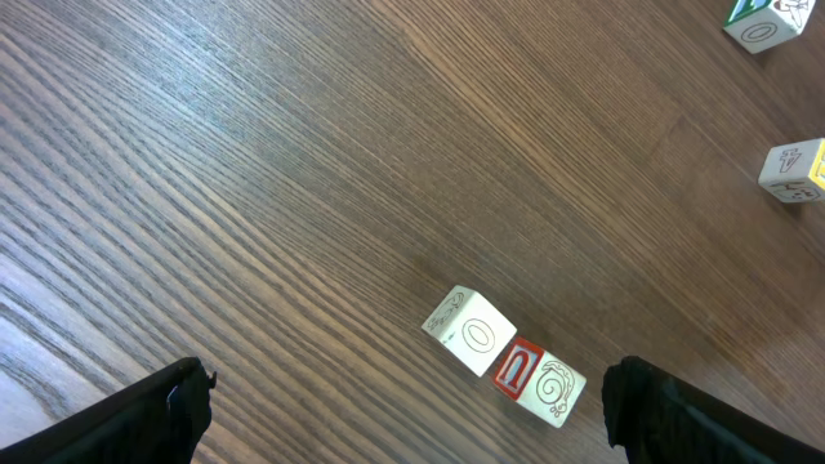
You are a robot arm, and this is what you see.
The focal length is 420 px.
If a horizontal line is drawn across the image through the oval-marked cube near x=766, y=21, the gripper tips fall below it.
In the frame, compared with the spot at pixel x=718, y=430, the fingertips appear higher.
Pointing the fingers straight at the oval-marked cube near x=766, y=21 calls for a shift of 22.2cm to the right and 7.7cm up.
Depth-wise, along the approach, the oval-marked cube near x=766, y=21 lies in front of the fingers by 22.3cm.
